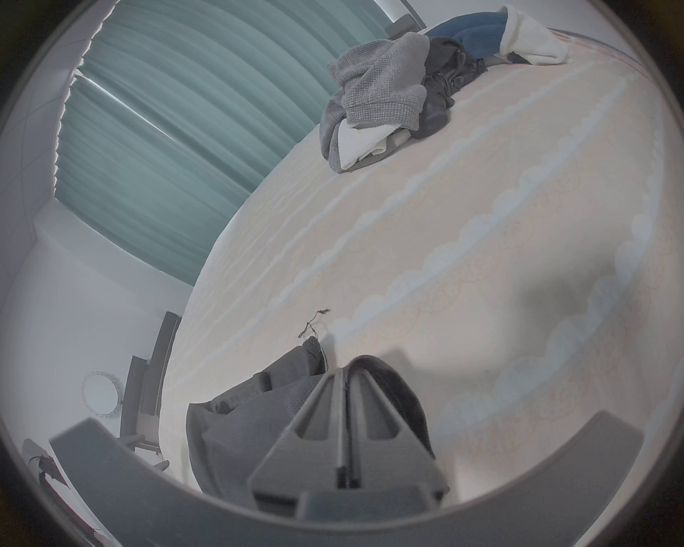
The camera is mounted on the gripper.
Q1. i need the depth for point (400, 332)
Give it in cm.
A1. approximately 10.1 centimetres

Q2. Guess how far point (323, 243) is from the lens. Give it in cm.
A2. approximately 19.5 centimetres

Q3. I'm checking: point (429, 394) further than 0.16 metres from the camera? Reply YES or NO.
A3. NO

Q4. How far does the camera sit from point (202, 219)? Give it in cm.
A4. approximately 148.1 centimetres

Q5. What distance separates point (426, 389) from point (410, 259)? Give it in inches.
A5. approximately 3.1 inches

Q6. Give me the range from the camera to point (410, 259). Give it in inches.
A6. approximately 4.6 inches

